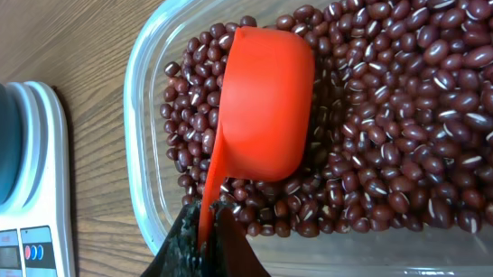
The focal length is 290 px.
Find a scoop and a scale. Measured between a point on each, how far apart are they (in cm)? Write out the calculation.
Scoop: pixel (266, 87), depth ≈ 9.8 cm
Scale: pixel (30, 226), depth ≈ 29.1 cm
Offset in the image plane ≈ 23.5 cm
Depth offset = 29.1 − 9.8 = 19.3 cm
Total distance = √(offset in the image plane² + depth offset²) = √(23.5² + 19.3²) = 30.4 cm
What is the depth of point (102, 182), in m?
0.263
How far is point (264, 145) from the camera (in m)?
0.099
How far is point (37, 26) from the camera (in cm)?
39.5
